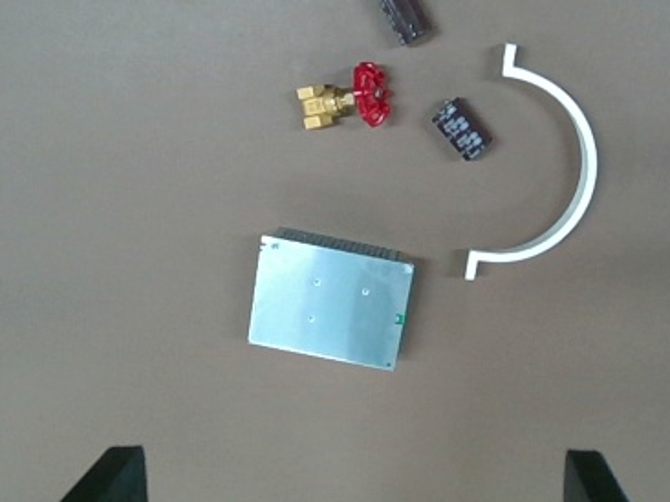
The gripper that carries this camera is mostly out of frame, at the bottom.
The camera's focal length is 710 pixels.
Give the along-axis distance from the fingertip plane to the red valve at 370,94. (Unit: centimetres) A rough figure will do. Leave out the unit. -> 41
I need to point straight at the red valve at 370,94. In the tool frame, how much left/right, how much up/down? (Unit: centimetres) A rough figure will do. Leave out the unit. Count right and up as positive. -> (-1, 13)
